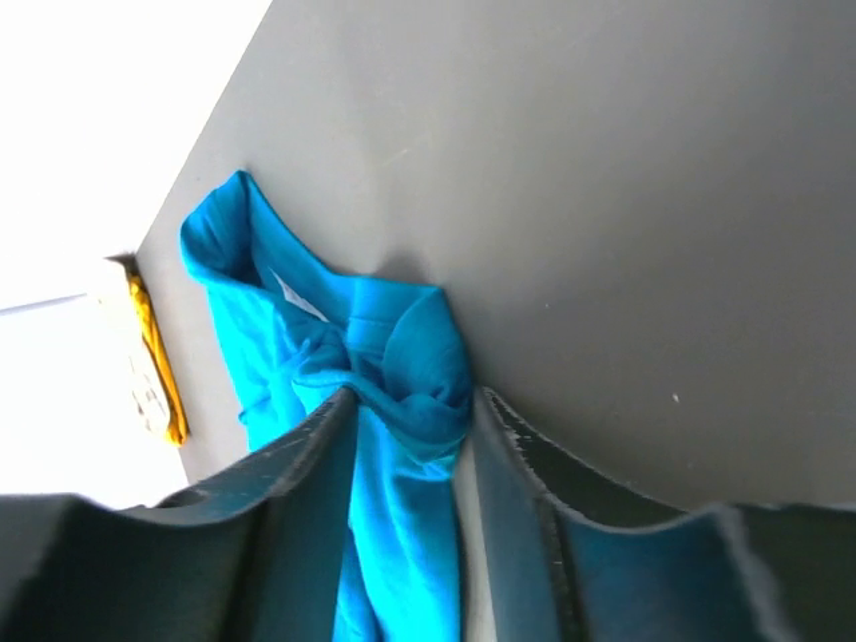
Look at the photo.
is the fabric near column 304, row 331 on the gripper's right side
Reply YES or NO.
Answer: NO
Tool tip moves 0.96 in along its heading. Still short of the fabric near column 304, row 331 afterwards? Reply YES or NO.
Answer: YES
